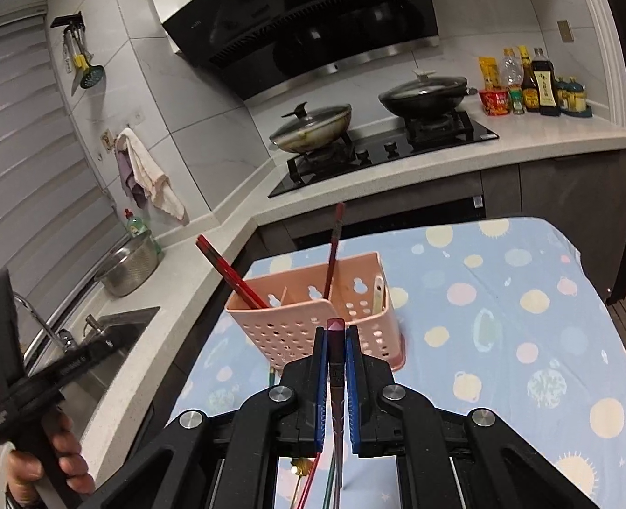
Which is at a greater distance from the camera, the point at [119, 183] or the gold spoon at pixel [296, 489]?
It would be the point at [119, 183].

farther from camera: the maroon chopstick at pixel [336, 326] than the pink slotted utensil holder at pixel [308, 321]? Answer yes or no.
No.

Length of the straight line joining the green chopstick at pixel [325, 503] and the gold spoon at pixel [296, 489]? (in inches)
Close to 1.6 inches.

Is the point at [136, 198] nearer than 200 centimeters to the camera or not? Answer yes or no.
Yes.

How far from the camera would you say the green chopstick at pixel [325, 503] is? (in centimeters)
Maybe 21.9 centimeters.

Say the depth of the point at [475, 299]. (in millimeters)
364 millimeters.

